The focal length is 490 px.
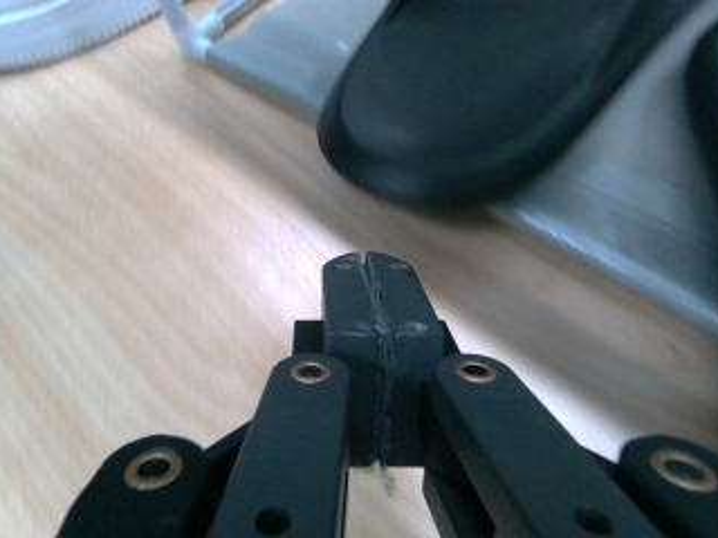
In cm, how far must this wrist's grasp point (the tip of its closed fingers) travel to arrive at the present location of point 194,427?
8.5

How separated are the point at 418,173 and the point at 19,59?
269 millimetres

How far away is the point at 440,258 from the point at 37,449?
6.17 inches

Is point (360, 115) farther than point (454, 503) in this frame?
Yes

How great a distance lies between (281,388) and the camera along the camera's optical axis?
64mm

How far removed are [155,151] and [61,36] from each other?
120 millimetres

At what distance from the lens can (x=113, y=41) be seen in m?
0.285

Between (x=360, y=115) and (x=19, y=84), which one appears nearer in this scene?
(x=360, y=115)

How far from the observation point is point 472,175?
15.2cm

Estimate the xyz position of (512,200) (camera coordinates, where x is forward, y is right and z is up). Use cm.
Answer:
(18.1, 5.5, 2.5)

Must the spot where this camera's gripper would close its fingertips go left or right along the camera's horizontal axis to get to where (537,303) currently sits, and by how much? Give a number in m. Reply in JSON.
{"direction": "right", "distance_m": 0.058}

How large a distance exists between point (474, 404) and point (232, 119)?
20.7 cm

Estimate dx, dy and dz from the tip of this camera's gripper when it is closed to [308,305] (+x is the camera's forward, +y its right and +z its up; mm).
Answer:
(64, -19, -7)

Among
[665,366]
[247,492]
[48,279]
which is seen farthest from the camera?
[48,279]

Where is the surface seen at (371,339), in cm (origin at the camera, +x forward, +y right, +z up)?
(7.5, 0.2, -1.1)

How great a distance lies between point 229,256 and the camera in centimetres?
19.2

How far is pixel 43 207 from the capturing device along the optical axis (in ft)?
0.723

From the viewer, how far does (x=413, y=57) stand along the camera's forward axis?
0.180 metres

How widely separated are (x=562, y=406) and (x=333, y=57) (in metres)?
0.185

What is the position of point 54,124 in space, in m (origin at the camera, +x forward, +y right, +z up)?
(0.252, -0.165, 0.079)

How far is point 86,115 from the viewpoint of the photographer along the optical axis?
0.826 feet

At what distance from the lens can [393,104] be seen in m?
0.169

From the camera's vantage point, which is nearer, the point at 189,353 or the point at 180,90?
the point at 189,353

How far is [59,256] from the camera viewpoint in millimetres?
203

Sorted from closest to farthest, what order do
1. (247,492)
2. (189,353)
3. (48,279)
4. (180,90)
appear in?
(247,492), (189,353), (48,279), (180,90)

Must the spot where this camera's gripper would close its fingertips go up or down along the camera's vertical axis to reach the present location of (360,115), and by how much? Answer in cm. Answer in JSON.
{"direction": "up", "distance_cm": 5.9}

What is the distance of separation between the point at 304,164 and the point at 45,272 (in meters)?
0.121
